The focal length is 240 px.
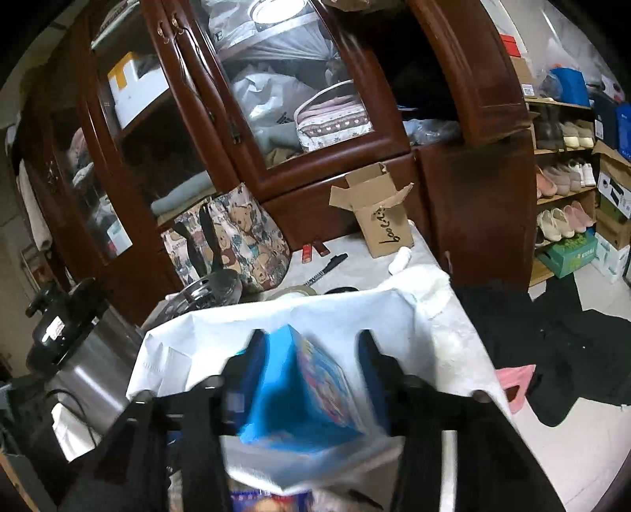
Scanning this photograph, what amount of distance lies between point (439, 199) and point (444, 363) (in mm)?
412

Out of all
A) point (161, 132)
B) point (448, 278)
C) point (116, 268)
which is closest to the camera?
point (448, 278)

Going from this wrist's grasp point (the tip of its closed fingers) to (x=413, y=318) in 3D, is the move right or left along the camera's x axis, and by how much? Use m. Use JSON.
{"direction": "right", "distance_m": 0.086}

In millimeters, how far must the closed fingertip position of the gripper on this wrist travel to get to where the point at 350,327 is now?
94

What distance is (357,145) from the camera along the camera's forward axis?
1.556 ft

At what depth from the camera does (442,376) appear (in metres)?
0.211

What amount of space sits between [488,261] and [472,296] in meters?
0.183

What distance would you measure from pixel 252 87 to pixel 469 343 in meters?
0.700

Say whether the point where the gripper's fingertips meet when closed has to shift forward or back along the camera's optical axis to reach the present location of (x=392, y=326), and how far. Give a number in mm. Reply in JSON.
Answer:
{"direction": "forward", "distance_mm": 71}

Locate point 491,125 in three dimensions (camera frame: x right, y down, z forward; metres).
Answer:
(0.318, -0.263, 0.278)

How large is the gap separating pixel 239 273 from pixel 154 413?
1.467ft

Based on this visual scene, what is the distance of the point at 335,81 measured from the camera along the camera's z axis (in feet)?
1.388

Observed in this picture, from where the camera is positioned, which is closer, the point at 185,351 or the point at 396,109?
the point at 185,351

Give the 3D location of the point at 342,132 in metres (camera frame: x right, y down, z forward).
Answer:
(0.070, -0.314, 0.471)

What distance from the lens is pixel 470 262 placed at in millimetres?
571

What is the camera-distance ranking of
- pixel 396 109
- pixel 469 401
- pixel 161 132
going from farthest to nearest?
pixel 161 132, pixel 396 109, pixel 469 401

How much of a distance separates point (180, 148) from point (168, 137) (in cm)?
5.1

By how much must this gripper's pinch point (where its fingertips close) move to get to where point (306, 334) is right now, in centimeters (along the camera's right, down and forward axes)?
(-0.6, 2.2, 10.1)

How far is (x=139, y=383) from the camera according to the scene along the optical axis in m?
0.243

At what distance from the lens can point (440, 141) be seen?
0.423 metres

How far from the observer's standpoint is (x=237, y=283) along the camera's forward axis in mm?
427

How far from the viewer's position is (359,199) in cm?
38.5

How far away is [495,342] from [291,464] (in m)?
0.461

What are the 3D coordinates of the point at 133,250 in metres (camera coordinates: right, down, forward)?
(-0.609, -0.081, 0.665)

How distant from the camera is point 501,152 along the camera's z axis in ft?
1.320

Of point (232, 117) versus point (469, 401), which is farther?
point (232, 117)

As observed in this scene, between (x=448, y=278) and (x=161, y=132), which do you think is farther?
(x=161, y=132)
